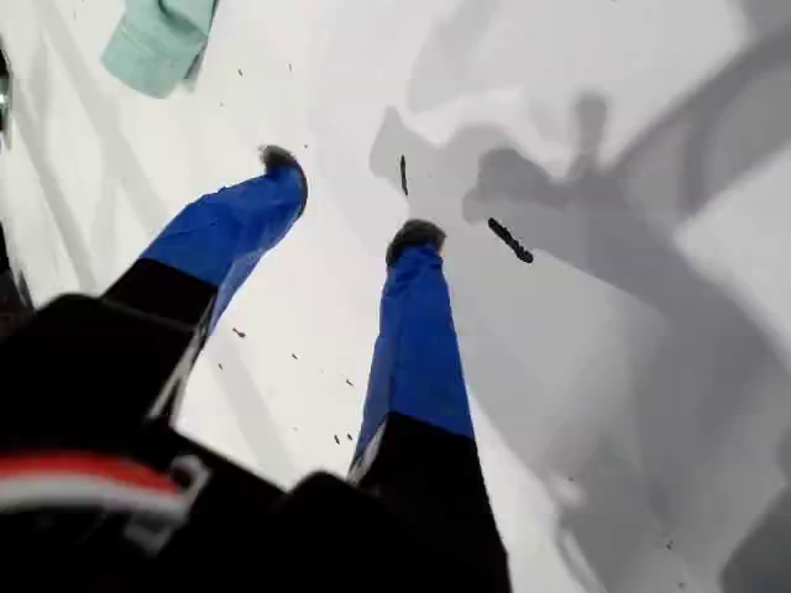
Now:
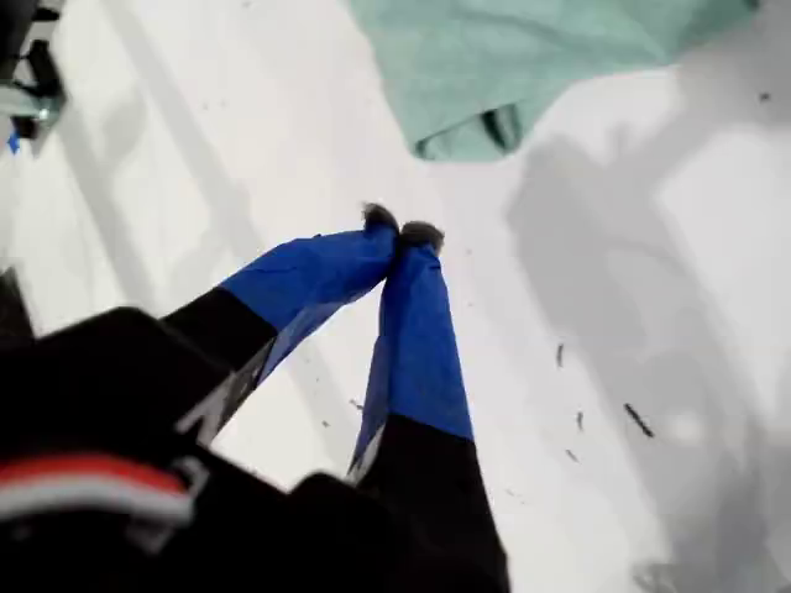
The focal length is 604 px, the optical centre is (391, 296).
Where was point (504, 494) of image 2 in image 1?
[335, 423]
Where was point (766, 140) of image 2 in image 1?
out of view
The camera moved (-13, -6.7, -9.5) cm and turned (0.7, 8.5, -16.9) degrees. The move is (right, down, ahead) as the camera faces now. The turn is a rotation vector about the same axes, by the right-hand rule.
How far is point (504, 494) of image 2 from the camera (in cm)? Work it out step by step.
In image 1: (335, 423)
Lens distortion: small
With the camera's turn undone = (335, 423) rotated by (-0.7, -8.5, 16.9) degrees = (207, 399)
Parallax in x = 207 − 504 = -297 px
Pixels from centre = 207 − 391 = -184 px
Depth = (focal length × move right − pixels from centre × move ahead) ÷ parallax = (604 × (-13) − (-184) × (-9.5)) ÷ (-297) = (-7852 − 1748) ÷ (-297) = -9600 ÷ (-297) = 32.3 cm
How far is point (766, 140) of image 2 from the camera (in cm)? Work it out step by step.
In image 1: out of view, so can't triangulate
Estimated depth ≈ 23.1 cm
